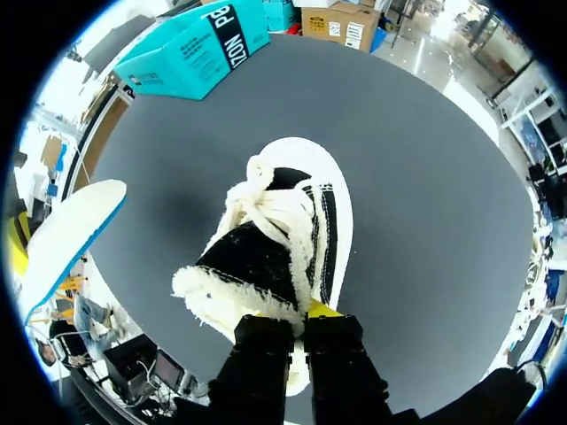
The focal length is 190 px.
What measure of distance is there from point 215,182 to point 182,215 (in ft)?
0.227

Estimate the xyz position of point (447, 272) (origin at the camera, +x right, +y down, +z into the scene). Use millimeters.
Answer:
(217, 67, 195)

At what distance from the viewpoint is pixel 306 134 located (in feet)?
0.750

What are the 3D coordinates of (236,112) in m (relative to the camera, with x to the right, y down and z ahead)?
(-0.094, -0.178, 0.241)

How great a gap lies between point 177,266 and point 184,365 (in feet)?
0.586

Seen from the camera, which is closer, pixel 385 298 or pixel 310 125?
pixel 385 298

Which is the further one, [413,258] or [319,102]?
[319,102]

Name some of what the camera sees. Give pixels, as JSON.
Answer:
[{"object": "insole", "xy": [67, 228]}, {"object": "sneaker", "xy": [282, 232]}, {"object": "shoebox", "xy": [190, 42]}]

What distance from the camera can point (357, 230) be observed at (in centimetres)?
21.1

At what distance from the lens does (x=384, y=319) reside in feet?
0.643

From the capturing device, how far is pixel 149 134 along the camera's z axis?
0.256 m

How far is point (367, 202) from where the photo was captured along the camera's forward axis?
8.41 inches

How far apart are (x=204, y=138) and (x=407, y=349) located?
1.432 ft

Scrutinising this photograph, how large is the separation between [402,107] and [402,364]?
40.4cm

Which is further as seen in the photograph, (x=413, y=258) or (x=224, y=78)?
(x=224, y=78)

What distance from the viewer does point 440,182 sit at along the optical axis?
0.209 metres

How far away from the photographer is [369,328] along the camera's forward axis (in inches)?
7.73

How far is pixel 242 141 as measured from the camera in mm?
234
